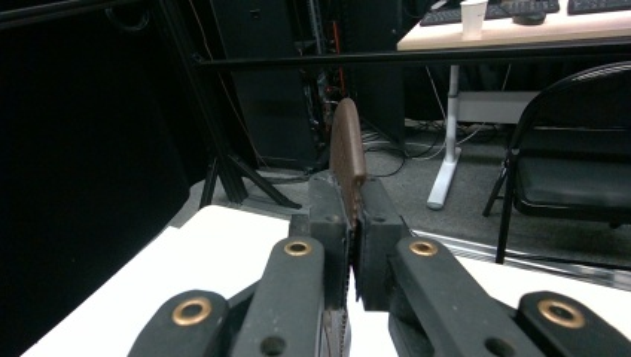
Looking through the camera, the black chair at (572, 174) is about 841 mm away.
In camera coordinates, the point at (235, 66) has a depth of 1219 mm.
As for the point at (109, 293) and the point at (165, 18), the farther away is the point at (165, 18).
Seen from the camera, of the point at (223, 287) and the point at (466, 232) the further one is the point at (466, 232).
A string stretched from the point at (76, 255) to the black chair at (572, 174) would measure 1590 mm.
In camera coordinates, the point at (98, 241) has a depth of 1228 mm.
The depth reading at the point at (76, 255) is 1153 mm.
